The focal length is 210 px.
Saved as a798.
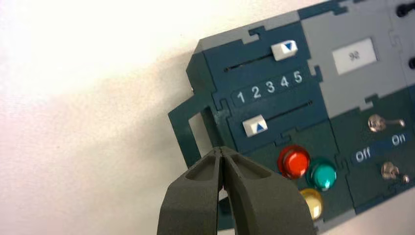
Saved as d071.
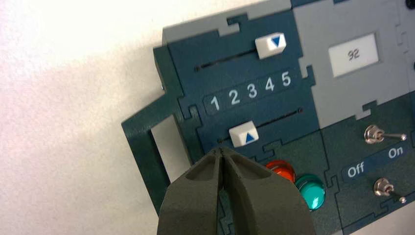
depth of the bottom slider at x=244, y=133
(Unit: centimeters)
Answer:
15.2 cm, roughly.
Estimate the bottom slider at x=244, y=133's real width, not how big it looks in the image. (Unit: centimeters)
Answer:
It measures about 1.9 cm.
